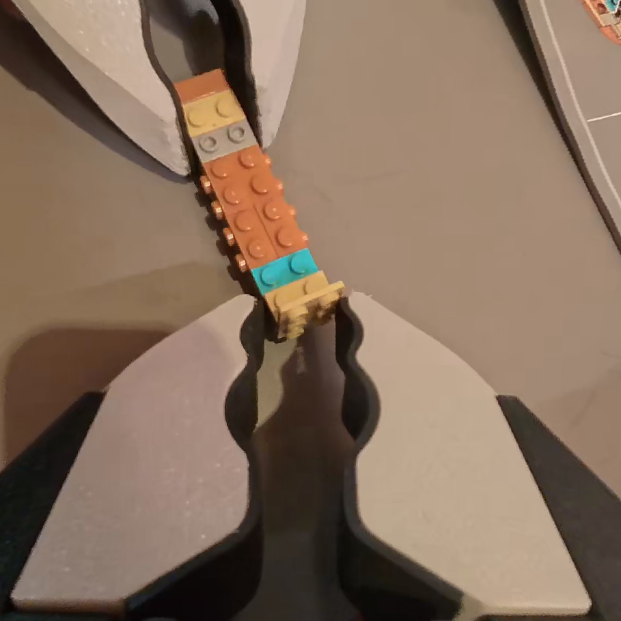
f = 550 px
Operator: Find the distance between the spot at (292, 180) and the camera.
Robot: Roughly 16.8 cm
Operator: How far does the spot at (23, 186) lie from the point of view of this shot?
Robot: Roughly 15.1 cm
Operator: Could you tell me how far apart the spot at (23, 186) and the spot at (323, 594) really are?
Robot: Roughly 13.4 cm
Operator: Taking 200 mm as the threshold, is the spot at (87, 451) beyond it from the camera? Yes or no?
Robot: No
